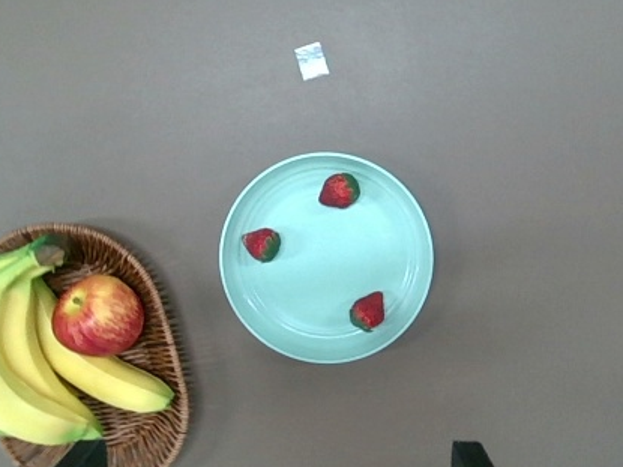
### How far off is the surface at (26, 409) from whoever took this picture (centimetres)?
Approximately 49.1cm

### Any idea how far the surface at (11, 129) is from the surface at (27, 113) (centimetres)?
Approximately 2.4cm

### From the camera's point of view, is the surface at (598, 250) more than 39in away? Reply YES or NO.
NO

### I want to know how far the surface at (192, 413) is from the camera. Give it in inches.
Approximately 23.4in

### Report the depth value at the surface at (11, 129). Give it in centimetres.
Approximately 56.6cm

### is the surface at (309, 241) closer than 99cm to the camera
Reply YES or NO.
YES

